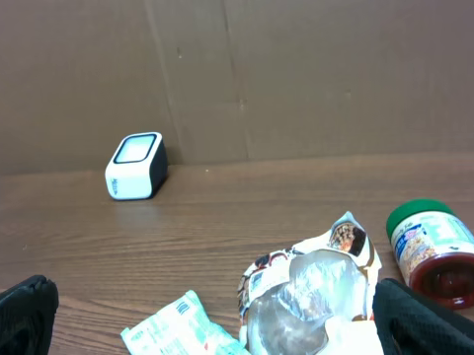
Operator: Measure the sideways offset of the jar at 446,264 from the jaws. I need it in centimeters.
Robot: Just about 17.9 centimetres to the right.
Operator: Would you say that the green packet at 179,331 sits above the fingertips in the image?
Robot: No.
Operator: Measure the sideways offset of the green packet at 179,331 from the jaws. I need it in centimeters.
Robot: Just about 3.8 centimetres to the left.
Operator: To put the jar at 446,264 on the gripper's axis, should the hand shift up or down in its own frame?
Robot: It's down.
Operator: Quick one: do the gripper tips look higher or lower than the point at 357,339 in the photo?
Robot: In the photo, the gripper tips appear higher than the point at 357,339.
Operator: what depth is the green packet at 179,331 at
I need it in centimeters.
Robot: Close to 28.1 centimetres.
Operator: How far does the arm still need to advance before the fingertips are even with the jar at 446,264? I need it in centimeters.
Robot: Around 13.1 centimetres to go.
